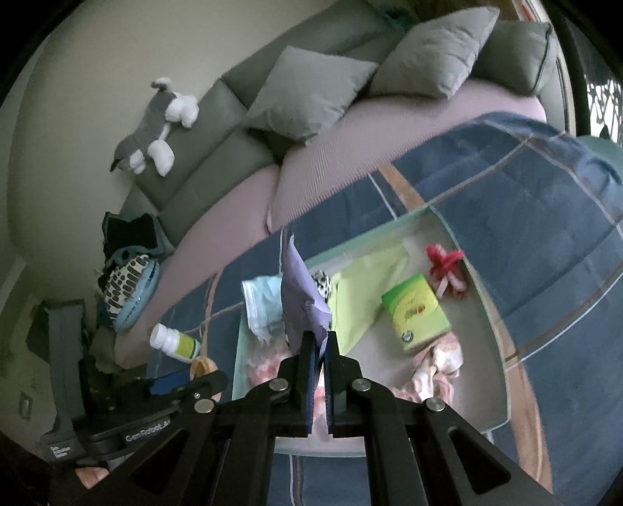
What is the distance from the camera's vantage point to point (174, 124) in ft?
2.85

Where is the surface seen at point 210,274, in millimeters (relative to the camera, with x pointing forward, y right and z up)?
(613, -287, 1)

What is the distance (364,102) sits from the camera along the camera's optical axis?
0.61 meters

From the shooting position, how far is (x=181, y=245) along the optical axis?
1024mm

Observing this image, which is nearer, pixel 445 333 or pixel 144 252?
pixel 445 333

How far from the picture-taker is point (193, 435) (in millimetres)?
51

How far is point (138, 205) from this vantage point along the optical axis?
1.14 meters

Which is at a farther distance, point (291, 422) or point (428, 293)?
point (428, 293)

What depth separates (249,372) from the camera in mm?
300

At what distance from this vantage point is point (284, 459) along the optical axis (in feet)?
0.69

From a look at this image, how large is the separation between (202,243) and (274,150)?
1.610ft

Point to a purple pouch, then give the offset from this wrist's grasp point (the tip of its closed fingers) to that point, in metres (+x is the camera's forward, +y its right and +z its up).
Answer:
[301,296], offset (-0.006, -0.008, 0.026)

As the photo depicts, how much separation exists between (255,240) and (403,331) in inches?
18.61

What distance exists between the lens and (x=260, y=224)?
632mm

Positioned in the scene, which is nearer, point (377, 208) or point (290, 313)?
point (290, 313)

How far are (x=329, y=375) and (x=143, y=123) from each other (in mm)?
1394

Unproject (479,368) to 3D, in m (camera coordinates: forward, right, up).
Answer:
(0.151, 0.134, -0.076)

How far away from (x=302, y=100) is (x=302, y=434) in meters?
0.81
